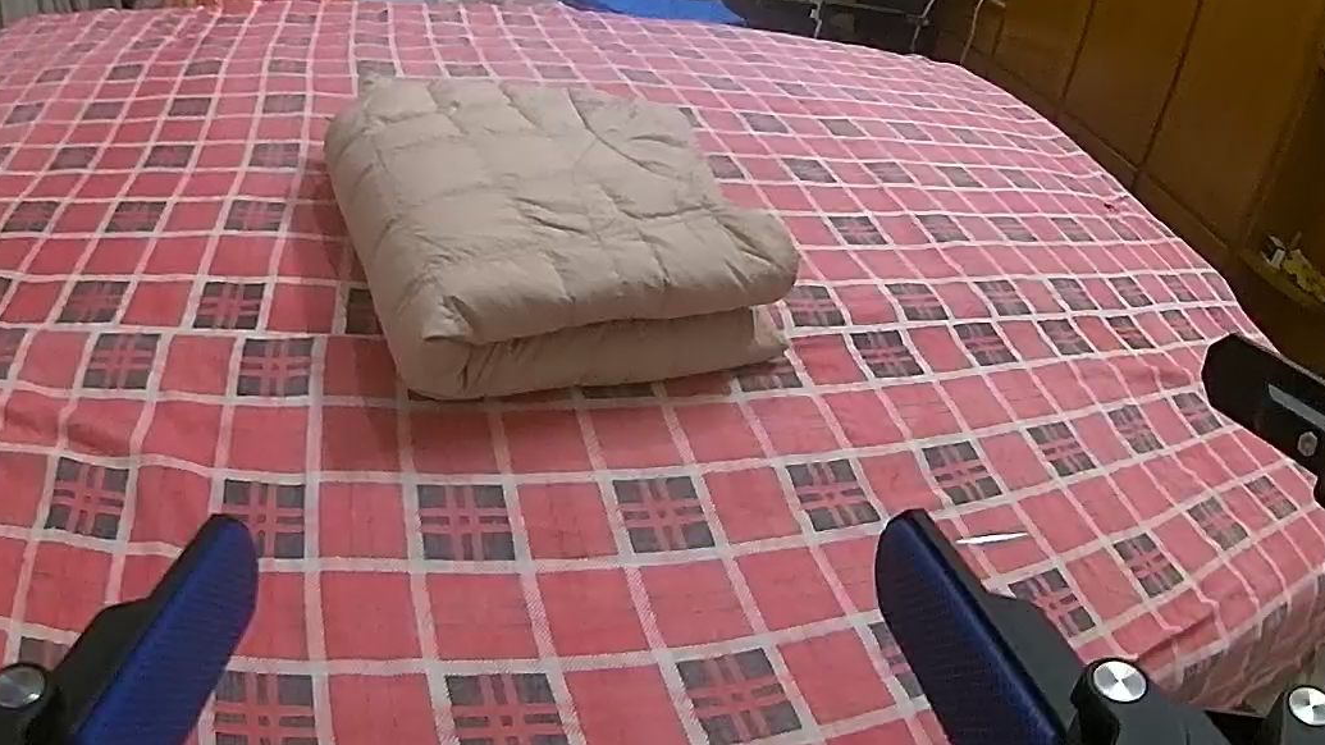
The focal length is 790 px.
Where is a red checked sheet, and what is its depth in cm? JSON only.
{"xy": [566, 575], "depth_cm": 32.8}
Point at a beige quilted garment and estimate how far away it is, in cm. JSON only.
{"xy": [554, 233], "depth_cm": 40.2}
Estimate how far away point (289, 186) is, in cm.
56.5
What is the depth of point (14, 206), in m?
0.494
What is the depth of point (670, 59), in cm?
87.2
